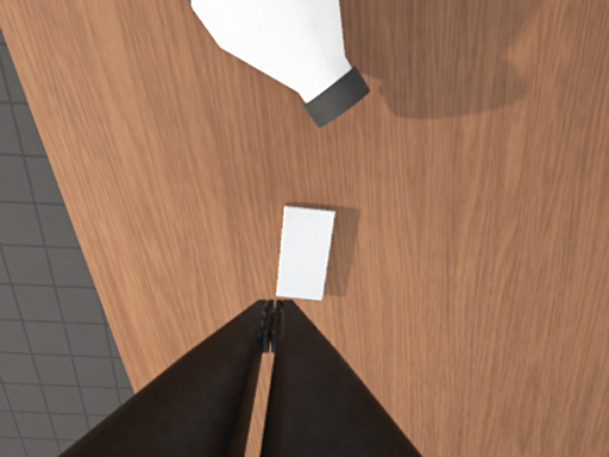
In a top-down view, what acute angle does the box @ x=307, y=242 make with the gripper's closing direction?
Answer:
84 degrees.
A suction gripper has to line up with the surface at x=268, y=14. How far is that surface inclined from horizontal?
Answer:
29 degrees.
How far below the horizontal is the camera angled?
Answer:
69 degrees.
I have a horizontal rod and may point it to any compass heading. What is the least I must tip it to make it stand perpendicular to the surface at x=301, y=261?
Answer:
90 degrees.
